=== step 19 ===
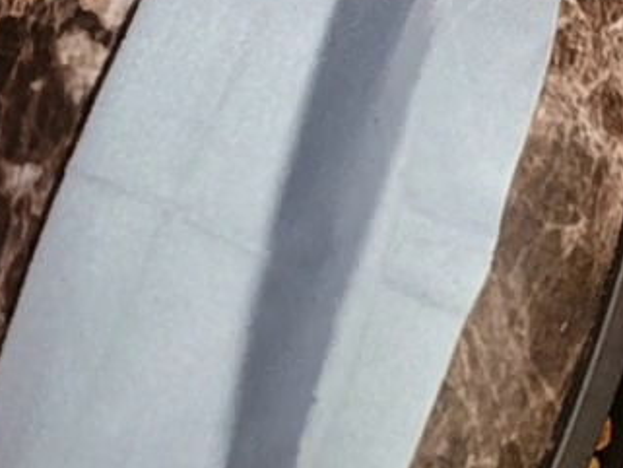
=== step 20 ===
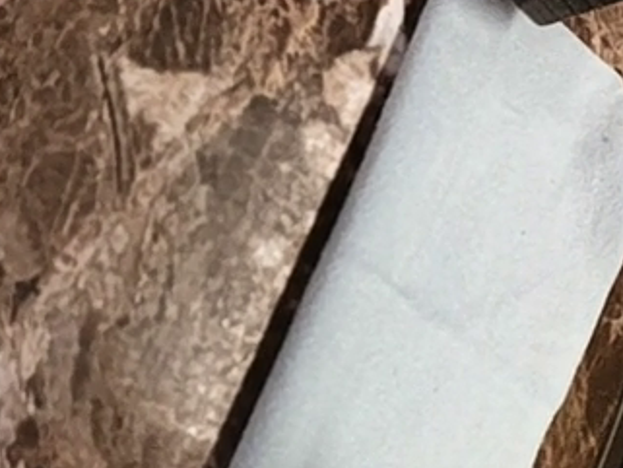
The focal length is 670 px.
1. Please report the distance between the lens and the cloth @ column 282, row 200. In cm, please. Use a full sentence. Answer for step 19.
Looking through the camera, the cloth @ column 282, row 200 is about 10.1 centimeters away.
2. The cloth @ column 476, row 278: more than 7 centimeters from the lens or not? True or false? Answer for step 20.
true
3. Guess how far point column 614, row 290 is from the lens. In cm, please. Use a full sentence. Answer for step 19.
The estimated depth of point column 614, row 290 from the camera is 11.3 centimeters.
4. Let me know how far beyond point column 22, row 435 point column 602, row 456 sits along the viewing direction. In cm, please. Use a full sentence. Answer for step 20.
Behind point column 22, row 435, at a greater camera distance, sits point column 602, row 456, by 5.5 centimeters.
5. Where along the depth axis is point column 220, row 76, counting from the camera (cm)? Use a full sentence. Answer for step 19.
Relative to the camera, point column 220, row 76 sits at a depth of 9.8 centimeters.
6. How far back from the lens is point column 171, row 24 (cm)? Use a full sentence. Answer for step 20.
The camera sees point column 171, row 24 at a depth of 10.4 centimeters.
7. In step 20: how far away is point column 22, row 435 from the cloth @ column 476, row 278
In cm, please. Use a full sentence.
The Euclidean distance from the cloth @ column 476, row 278 to point column 22, row 435 measures 8.6 centimeters.
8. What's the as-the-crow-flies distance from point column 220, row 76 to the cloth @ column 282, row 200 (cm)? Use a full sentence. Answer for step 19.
A string stretched from point column 220, row 76 to the cloth @ column 282, row 200 would measure 2.1 centimeters.
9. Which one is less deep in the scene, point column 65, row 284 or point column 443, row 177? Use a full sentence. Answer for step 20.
In the comparison between point column 65, row 284 and point column 443, row 177, the closer to the camera is point column 65, row 284.
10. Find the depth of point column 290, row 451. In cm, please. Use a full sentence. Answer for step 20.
Seen from the camera, point column 290, row 451 lies at a depth of 10.6 centimeters.
